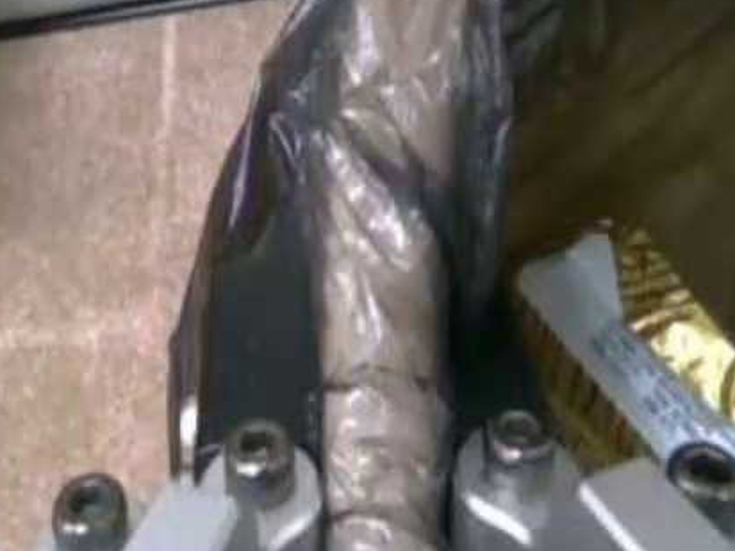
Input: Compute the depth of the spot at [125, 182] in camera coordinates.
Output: 688 mm, roughly.
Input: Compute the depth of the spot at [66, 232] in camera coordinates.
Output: 666 mm, roughly.
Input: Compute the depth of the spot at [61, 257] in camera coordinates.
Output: 655 mm, roughly.
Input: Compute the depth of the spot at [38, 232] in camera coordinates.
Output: 667 mm, roughly.
